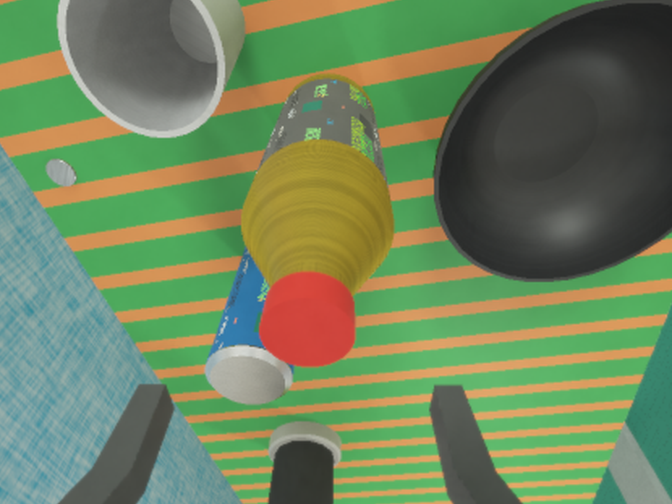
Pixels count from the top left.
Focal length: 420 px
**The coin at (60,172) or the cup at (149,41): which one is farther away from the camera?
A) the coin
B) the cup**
A

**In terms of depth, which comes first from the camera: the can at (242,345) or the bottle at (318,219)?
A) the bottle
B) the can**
A

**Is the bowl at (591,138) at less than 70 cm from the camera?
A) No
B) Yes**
B

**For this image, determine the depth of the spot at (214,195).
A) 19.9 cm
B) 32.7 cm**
B

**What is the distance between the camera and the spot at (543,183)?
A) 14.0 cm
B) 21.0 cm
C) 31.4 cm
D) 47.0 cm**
C

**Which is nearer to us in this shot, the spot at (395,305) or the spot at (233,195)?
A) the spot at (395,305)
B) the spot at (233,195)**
B

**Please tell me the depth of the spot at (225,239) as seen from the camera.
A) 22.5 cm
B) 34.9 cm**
B

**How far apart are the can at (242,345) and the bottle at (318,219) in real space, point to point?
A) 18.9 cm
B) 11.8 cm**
B

